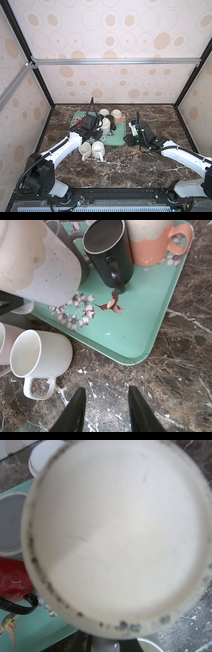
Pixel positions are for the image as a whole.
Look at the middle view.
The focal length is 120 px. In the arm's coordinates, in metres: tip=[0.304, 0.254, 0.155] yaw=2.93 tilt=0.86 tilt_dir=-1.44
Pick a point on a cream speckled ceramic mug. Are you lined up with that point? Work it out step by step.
Cream speckled ceramic mug: pixel (25, 260)
Going straight down, the gripper lands at: (134, 378)
Error right in the image ≈ -0.067 m
Error up in the image ≈ 0.112 m
Image right, in the arm's axes = (cos(yaw), sin(yaw)) = (cos(2.93), sin(2.93)) = (-0.978, 0.210)
Image up, in the arm's axes = (-sin(yaw), cos(yaw)) = (-0.210, -0.978)
Move = error right × image right + error up × image up = -0.067 × (-0.978, 0.210) + 0.112 × (-0.210, -0.978) = (0.042, -0.124) m
New position = tip + move = (0.304, 0.254) + (0.042, -0.124) = (0.346, 0.130) m
Distance to move = √(0.042² + (-0.124)²) = 0.131 m
Lined up (within 0.02 m)? 0.131 ≥ 0.02, so no
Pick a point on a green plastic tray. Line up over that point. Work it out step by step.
Green plastic tray: pixel (121, 339)
Going straight down, the gripper lands at: (134, 378)
Error right in the image ≈ -0.021 m
Error up in the image ≈ 0.070 m
Image right, in the arm's axes = (cos(yaw), sin(yaw)) = (cos(2.93), sin(2.93)) = (-0.978, 0.210)
Image up, in the arm's axes = (-sin(yaw), cos(yaw)) = (-0.210, -0.978)
Move = error right × image right + error up × image up = -0.021 × (-0.978, 0.210) + 0.070 × (-0.210, -0.978) = (0.006, -0.073) m
New position = tip + move = (0.304, 0.254) + (0.006, -0.073) = (0.310, 0.181) m
Distance to move = √(0.006² + (-0.073)²) = 0.073 m
Lined up already (within 0.02 m)? 0.073 ≥ 0.02, so no
